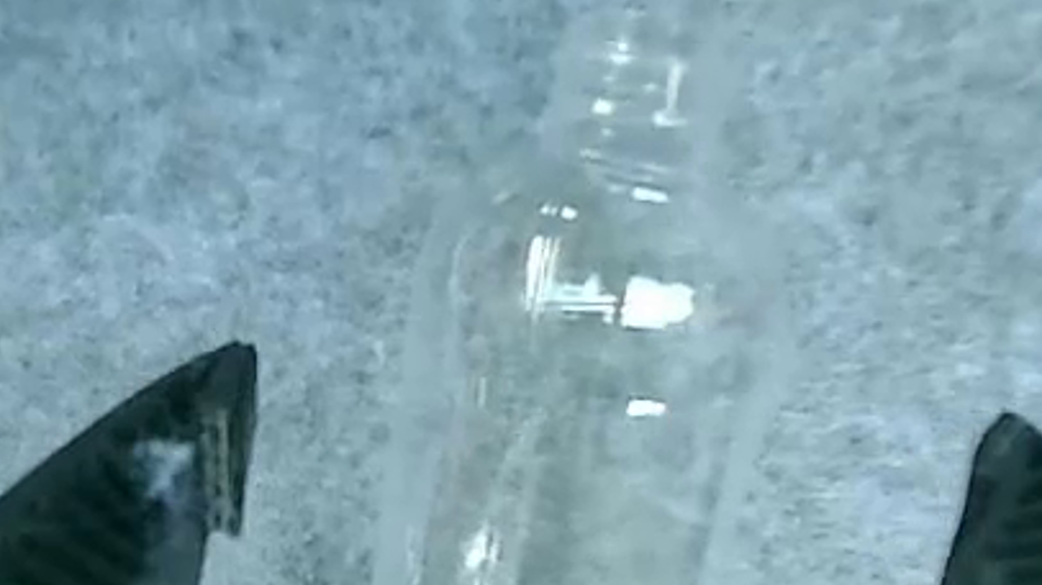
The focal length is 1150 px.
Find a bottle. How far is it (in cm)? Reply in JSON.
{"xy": [586, 386], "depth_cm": 15.9}
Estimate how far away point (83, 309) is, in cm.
15.6
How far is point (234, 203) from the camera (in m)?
0.149
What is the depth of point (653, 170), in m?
0.145
